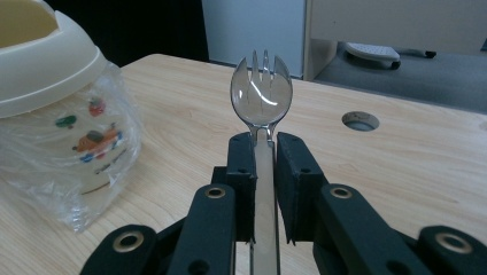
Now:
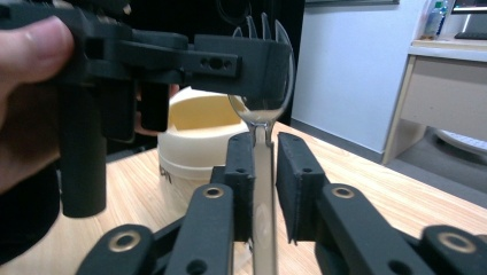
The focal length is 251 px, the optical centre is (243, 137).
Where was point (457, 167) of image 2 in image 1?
[364, 76]
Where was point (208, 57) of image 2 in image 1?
moved
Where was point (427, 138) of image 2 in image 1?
[340, 54]
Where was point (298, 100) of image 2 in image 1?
[212, 37]
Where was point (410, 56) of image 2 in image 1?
out of view
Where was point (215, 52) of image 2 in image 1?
moved
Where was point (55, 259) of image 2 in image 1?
out of view
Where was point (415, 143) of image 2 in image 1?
[330, 62]
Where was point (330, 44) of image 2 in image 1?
out of view
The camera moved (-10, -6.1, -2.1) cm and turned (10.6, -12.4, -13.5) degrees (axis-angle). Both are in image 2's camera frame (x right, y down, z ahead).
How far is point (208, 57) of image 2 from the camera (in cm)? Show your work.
Same point in image 1: it moved, so can't triangulate
Depth by eye ≈ 10.6 cm
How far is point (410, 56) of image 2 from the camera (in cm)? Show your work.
Same point in image 1: out of view, so can't triangulate
Depth by eye ≈ 127.3 cm
